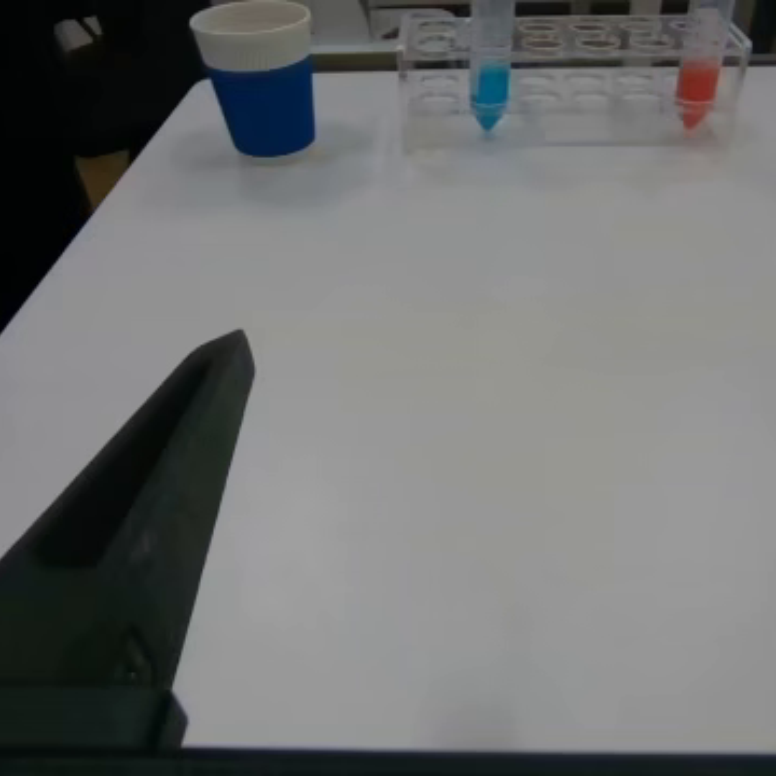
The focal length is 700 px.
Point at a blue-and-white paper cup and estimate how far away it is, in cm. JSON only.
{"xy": [257, 108], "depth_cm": 46.3}
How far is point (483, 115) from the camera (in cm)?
50.3
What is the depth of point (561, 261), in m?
0.400
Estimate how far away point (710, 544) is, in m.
0.264
